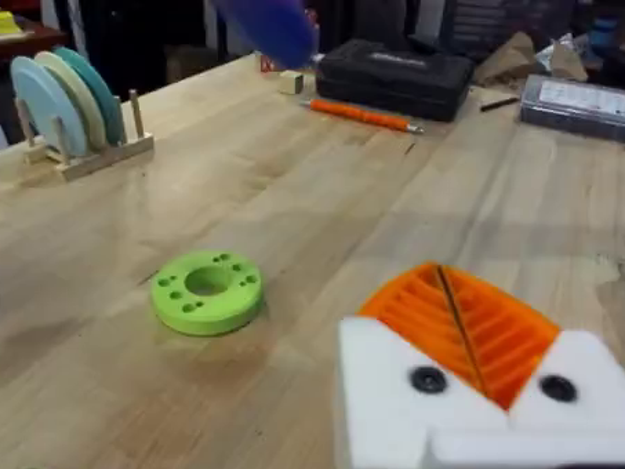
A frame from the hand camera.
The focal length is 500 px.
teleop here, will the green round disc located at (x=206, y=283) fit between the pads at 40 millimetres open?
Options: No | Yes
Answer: No
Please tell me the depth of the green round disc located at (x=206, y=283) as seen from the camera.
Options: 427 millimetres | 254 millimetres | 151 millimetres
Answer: 427 millimetres
